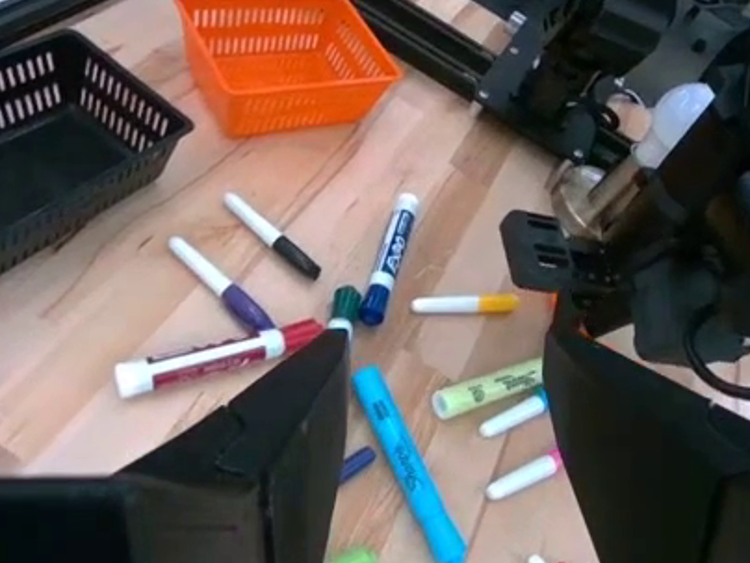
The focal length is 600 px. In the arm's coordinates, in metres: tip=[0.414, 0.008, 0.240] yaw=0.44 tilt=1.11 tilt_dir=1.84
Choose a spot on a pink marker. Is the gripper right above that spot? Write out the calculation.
Pink marker: pixel (147, 372)
Spot straight below the gripper: below the picture
Offset right in the picture: about -0.078 m
Offset up in the picture: about 0.109 m
Picture right, in the arm's axes = (cos(yaw), sin(yaw)) = (cos(0.44), sin(0.44)) = (0.905, 0.426)
Picture up, in the arm's axes = (-sin(yaw), cos(yaw)) = (-0.426, 0.905)
Move = offset right * picture right + offset up * picture up = -0.078 * (0.905, 0.426) + 0.109 * (-0.426, 0.905) = (-0.117, 0.065) m
Goal = tip + move = (0.414, 0.008) + (-0.117, 0.065) = (0.297, 0.073) m
Distance to move = sqrt((-0.117)^2 + 0.065^2) = 0.134 m
Lined up (within 0.02 m)? 0.134 >= 0.02, so no
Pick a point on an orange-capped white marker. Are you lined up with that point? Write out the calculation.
Orange-capped white marker: pixel (498, 303)
Spot straight below the gripper: below the picture
Offset right in the picture: about 0.144 m
Offset up in the picture: about 0.212 m
Picture right, in the arm's axes = (cos(yaw), sin(yaw)) = (cos(0.44), sin(0.44)) = (0.905, 0.426)
Picture up, in the arm's axes = (-sin(yaw), cos(yaw)) = (-0.426, 0.905)
Move = offset right * picture right + offset up * picture up = 0.144 * (0.905, 0.426) + 0.212 * (-0.426, 0.905) = (0.040, 0.253) m
Goal = tip + move = (0.414, 0.008) + (0.040, 0.253) = (0.454, 0.261) m
Distance to move = sqrt(0.040^2 + 0.253^2) = 0.256 m
Lined up (within 0.02 m)? 0.256 >= 0.02, so no
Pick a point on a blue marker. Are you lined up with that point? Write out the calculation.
Blue marker: pixel (400, 229)
Spot straight below the gripper: below the picture
Offset right in the picture: about 0.064 m
Offset up in the picture: about 0.254 m
Picture right, in the arm's axes = (cos(yaw), sin(yaw)) = (cos(0.44), sin(0.44)) = (0.905, 0.426)
Picture up, in the arm's axes = (-sin(yaw), cos(yaw)) = (-0.426, 0.905)
Move = offset right * picture right + offset up * picture up = 0.064 * (0.905, 0.426) + 0.254 * (-0.426, 0.905) = (-0.050, 0.257) m
Goal = tip + move = (0.414, 0.008) + (-0.050, 0.257) = (0.364, 0.265) m
Distance to move = sqrt((-0.050)^2 + 0.257^2) = 0.262 m
Lined up (within 0.02 m)? 0.262 >= 0.02, so no
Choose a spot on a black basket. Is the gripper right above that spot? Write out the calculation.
Black basket: pixel (12, 144)
Spot straight below the gripper: below the picture
Offset right in the picture: about -0.203 m
Offset up in the picture: about 0.257 m
Picture right, in the arm's axes = (cos(yaw), sin(yaw)) = (cos(0.44), sin(0.44)) = (0.905, 0.426)
Picture up, in the arm's axes = (-sin(yaw), cos(yaw)) = (-0.426, 0.905)
Move = offset right * picture right + offset up * picture up = -0.203 * (0.905, 0.426) + 0.257 * (-0.426, 0.905) = (-0.293, 0.146) m
Goal = tip + move = (0.414, 0.008) + (-0.293, 0.146) = (0.121, 0.154) m
Distance to move = sqrt((-0.293)^2 + 0.146^2) = 0.327 m
Lined up (within 0.02 m)? 0.327 >= 0.02, so no
